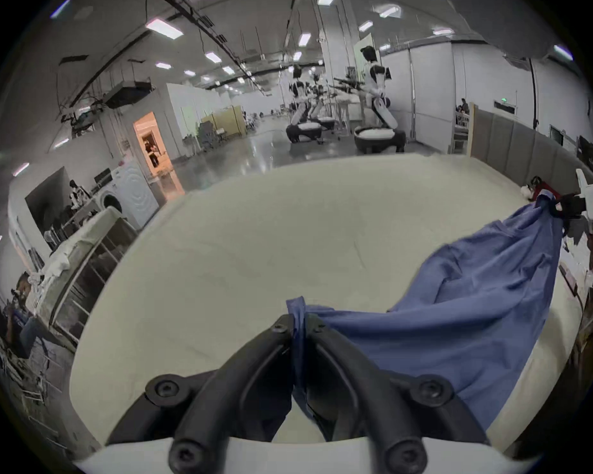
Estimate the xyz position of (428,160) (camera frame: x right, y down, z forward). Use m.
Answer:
(0.704, -0.412, 0.750)

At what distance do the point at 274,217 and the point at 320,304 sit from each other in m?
0.310

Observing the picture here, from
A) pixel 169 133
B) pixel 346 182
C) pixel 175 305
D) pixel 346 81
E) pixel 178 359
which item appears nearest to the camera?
pixel 178 359

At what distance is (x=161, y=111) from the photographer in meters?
4.141

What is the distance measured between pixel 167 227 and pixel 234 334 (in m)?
0.604

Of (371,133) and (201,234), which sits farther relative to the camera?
(371,133)

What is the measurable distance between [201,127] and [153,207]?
180.29 inches

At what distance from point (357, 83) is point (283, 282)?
92.51 inches

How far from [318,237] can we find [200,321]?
1.044ft

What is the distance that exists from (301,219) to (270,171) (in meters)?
0.491

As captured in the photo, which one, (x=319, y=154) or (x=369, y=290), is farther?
(x=319, y=154)

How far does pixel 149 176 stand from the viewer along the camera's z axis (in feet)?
17.016

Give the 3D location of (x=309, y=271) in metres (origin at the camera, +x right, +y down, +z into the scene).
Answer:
(0.025, 0.068, 0.355)

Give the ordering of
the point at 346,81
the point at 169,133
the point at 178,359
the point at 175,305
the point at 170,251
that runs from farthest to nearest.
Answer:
the point at 169,133, the point at 346,81, the point at 170,251, the point at 175,305, the point at 178,359

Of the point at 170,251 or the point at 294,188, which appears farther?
the point at 294,188

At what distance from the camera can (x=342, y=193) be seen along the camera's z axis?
0.574m

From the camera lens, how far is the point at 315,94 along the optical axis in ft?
9.160

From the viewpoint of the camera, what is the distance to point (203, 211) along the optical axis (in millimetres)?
667

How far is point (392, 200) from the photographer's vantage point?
0.496 meters

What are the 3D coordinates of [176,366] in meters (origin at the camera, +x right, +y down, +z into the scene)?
(-0.216, 0.232, 0.224)

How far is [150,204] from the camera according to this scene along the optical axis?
197.7 centimetres

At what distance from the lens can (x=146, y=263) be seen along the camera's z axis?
0.477m

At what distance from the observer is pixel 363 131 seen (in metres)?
2.094
